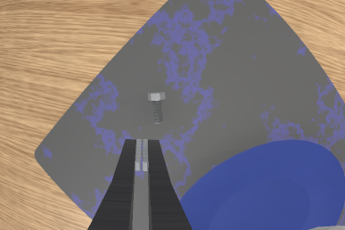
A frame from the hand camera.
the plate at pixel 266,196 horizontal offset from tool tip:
Right by 14.7 centimeters.
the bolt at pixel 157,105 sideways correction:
Right by 1.4 centimeters.
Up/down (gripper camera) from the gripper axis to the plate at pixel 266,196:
Down.
